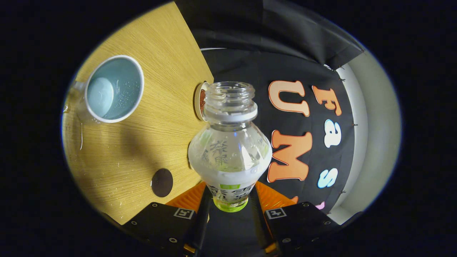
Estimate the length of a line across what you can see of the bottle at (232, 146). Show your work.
Real size ≈ 5.9 cm
Edges: (196, 135), (271, 158)
Size in pixels = sqrt((271 - 196)^2 + (158 - 135)^2) = 78 px
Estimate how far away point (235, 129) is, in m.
0.074
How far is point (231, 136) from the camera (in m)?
0.074
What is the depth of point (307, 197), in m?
0.594
